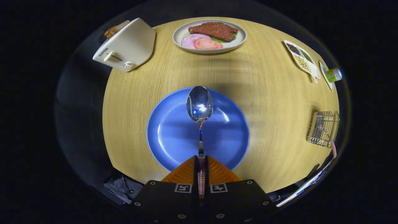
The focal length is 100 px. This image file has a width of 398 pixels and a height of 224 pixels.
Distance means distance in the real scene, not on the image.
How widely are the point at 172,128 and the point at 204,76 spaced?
143 millimetres

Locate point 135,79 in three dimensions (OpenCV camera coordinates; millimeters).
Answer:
(-195, -125, 236)

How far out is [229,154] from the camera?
0.185 m

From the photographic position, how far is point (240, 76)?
190 millimetres

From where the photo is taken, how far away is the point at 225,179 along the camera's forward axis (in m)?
0.074

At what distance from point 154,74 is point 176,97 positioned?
114 mm

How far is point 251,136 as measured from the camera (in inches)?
7.32

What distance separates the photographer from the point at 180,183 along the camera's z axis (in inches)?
2.74

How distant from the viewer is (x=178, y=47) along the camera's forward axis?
21.4cm

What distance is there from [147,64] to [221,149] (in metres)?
0.321

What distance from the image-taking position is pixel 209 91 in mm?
173

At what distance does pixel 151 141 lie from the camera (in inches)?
7.66

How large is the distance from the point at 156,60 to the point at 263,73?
28.0 cm

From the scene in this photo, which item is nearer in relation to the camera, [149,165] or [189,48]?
[189,48]

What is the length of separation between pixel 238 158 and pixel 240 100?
13.1 cm

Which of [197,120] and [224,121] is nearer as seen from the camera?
[197,120]

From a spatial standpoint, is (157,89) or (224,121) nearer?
(224,121)

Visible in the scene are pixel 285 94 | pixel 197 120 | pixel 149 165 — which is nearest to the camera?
pixel 197 120

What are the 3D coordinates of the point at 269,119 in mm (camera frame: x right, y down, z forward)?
(140, 8, 179)

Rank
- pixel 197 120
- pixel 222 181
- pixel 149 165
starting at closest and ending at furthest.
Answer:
1. pixel 222 181
2. pixel 197 120
3. pixel 149 165

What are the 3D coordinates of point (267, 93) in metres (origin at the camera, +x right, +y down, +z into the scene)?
(0.140, -0.056, 0.180)

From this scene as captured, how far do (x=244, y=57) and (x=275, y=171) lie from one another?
1.101 feet

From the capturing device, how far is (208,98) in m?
0.136
